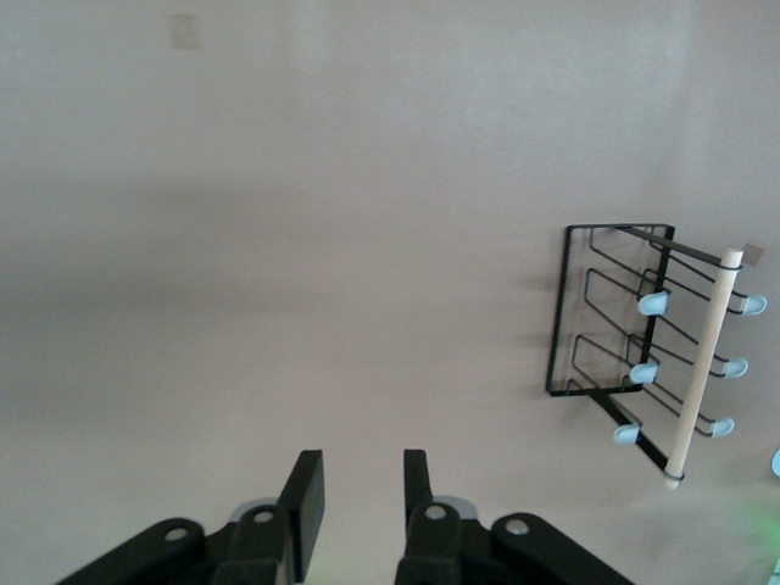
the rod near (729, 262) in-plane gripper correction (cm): right 28.6 and up 7.1
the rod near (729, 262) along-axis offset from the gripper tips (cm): 22.9
